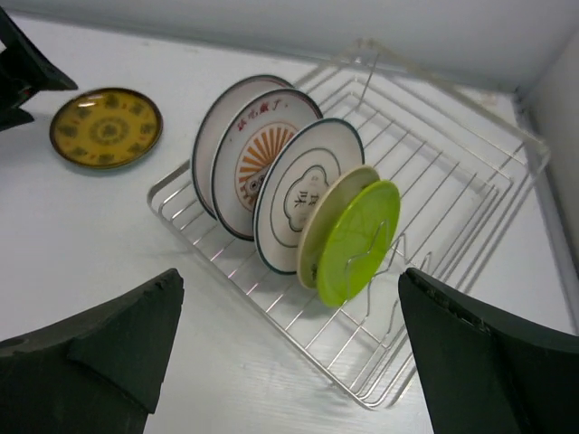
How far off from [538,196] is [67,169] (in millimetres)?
673

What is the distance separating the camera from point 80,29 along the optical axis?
2.012 feet

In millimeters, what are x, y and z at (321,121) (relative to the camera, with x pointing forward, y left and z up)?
(334, -26, 92)

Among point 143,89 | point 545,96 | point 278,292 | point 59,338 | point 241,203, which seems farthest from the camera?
point 545,96

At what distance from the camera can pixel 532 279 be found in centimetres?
45.8

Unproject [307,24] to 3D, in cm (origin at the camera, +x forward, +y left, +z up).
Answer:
(62.7, -2.4, 34.5)

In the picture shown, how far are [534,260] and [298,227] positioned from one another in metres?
0.332

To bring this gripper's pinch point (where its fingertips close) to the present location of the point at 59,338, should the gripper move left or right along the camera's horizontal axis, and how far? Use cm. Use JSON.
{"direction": "left", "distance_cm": 5.0}

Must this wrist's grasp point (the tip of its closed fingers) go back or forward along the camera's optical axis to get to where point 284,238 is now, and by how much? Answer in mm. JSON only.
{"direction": "forward", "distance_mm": 223}

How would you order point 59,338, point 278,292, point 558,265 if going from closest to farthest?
point 59,338, point 278,292, point 558,265

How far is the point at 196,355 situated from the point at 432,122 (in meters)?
0.492

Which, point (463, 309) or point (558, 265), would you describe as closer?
point (463, 309)

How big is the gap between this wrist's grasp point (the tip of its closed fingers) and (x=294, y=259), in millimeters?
240

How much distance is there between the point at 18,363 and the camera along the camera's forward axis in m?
0.060

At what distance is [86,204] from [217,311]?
0.727 ft

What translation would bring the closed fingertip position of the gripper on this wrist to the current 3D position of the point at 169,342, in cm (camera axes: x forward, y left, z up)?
(-1.7, 4.4, -2.3)

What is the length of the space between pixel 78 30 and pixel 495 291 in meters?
0.774

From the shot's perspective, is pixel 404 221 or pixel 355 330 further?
pixel 404 221

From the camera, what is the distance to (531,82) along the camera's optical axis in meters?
0.658

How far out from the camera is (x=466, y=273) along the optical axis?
454 mm

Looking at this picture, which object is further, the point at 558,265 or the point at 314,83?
the point at 314,83

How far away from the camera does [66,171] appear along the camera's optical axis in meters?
0.471

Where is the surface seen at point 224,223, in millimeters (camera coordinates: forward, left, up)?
(369, 71, -4)

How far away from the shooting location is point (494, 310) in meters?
0.096

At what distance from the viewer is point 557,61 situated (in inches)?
23.70

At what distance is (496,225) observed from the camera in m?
0.494

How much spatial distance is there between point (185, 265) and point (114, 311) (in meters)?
0.339
